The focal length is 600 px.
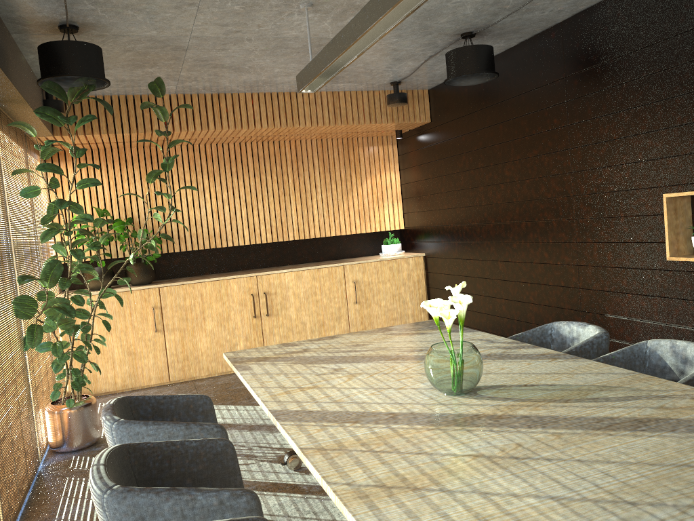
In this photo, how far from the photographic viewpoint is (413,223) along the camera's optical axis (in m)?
8.98

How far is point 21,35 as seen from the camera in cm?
464

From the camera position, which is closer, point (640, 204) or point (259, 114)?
point (640, 204)

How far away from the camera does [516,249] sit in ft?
21.7

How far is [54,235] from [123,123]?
7.85 ft

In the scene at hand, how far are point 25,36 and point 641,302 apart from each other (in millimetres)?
5397

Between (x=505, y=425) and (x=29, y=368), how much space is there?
4257mm

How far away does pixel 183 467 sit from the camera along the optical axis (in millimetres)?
2854

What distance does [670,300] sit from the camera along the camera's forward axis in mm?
4755

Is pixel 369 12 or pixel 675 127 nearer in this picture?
pixel 369 12

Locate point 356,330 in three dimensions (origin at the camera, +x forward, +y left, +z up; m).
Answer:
(8.41, -0.14, -0.98)

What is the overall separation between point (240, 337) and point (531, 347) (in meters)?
4.81

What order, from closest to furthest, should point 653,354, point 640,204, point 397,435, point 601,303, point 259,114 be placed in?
point 397,435
point 653,354
point 640,204
point 601,303
point 259,114

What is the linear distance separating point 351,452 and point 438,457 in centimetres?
35

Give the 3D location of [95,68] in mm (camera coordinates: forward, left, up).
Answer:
(4495, 1878, 1432)

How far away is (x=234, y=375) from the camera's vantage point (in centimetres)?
774

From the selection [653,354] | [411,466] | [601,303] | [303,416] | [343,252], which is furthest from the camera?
[343,252]

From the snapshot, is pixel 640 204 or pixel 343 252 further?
pixel 343 252

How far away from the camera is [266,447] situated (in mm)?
5091

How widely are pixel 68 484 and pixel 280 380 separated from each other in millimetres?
2339

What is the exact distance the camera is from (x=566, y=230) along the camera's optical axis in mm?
5805

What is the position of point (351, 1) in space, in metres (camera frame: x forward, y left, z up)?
(4.56, -0.03, 1.97)

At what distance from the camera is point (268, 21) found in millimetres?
4840
